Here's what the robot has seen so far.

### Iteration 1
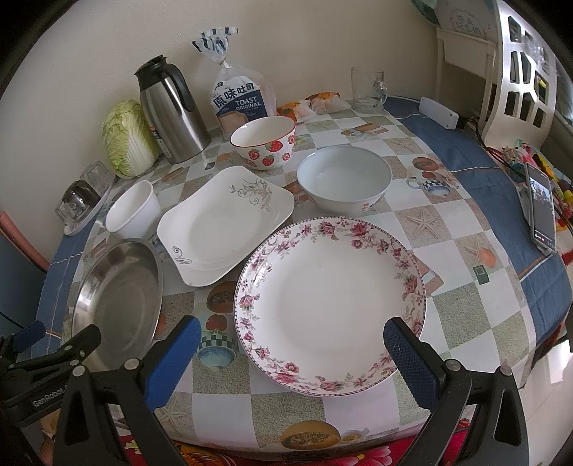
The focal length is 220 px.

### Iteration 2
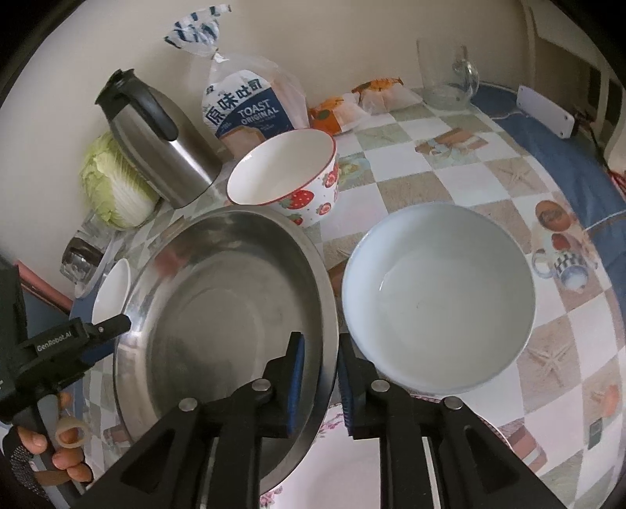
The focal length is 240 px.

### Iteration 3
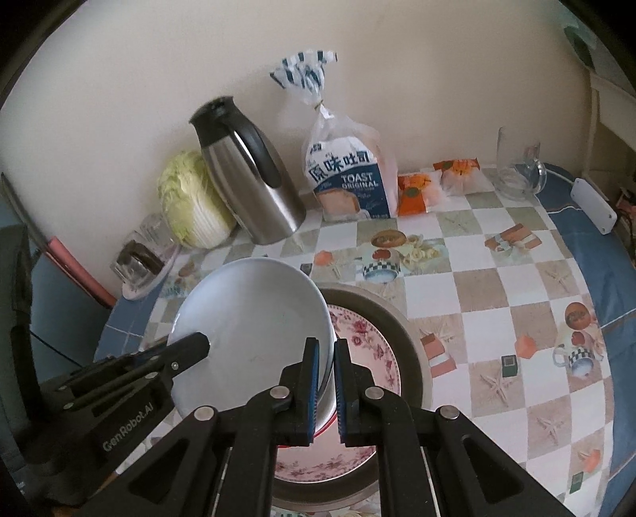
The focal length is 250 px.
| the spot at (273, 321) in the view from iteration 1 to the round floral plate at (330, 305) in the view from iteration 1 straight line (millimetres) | 58 |
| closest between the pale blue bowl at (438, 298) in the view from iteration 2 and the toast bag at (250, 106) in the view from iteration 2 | pale blue bowl |
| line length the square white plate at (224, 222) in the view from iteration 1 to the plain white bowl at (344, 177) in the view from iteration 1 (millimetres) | 177 |
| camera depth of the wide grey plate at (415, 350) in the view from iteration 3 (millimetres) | 196 |
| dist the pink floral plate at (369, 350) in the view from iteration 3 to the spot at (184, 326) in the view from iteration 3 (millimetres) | 167 |
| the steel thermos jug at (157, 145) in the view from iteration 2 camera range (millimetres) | 270 |
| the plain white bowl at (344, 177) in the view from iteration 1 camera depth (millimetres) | 279 |
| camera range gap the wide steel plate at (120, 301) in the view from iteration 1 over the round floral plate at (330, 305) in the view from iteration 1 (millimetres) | 52 |
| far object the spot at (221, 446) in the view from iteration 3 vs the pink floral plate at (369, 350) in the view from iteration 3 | pink floral plate at (369, 350) in the view from iteration 3 |
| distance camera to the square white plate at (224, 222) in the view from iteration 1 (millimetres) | 299 |
